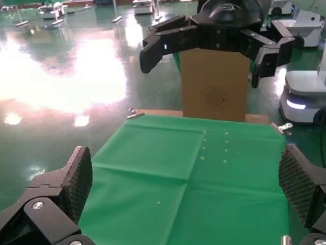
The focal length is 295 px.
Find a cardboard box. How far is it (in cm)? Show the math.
Position in the image: (214, 85)
Endpoints: (181, 82), (247, 87)
Apparent size = sqrt((247 - 181)^2 + (87 - 82)^2) = 66 px
True size ≈ 35.3 cm
Depth = focal length * true size / apparent size = 295 * 35.3 / 66 = 157.8 cm
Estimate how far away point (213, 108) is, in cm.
167.6
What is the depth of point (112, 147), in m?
0.95
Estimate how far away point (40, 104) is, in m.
2.75
